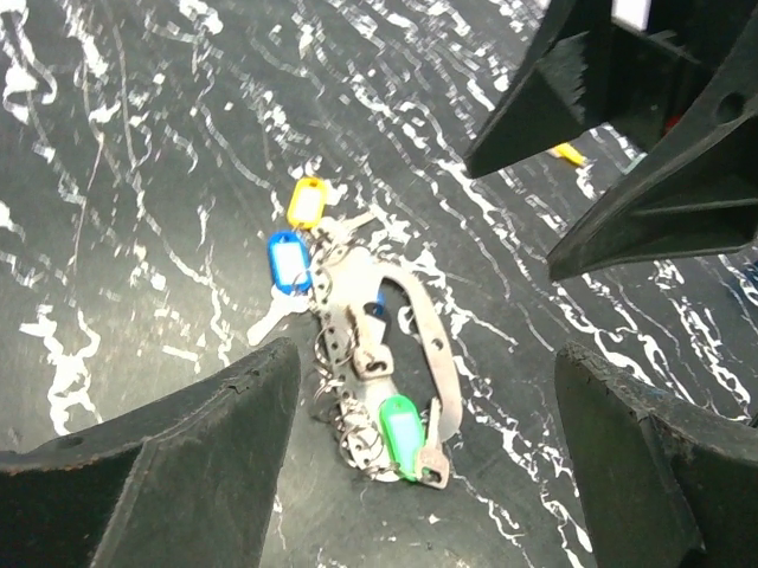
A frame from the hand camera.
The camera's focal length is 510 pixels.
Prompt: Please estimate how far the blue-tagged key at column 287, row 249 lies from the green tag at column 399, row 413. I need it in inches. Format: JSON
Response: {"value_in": 4.9}

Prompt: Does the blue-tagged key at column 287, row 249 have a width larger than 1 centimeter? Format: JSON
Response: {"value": true}

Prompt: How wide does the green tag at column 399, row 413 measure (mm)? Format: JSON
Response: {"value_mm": 22}

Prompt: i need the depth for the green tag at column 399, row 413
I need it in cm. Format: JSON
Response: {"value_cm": 29.1}

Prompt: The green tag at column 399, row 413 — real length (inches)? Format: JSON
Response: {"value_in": 1.9}

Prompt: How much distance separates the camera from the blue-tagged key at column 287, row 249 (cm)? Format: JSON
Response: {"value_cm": 32.3}

